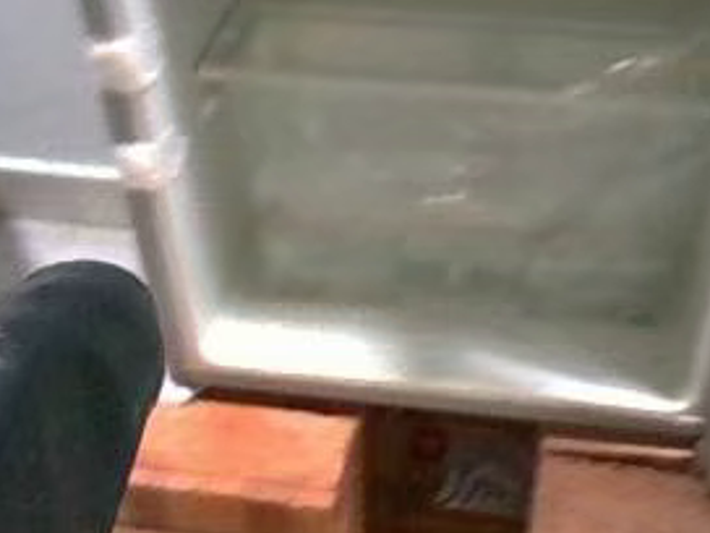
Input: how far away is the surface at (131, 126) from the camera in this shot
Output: Approx. 68.3 centimetres.
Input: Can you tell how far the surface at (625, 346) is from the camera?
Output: Approx. 82.4 centimetres.
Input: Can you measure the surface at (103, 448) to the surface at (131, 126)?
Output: Approx. 61.5 centimetres.
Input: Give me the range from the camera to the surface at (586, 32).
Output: Approx. 81.7 centimetres.
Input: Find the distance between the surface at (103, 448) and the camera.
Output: Approx. 8.9 centimetres.
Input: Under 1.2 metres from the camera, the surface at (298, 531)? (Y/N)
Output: Y.
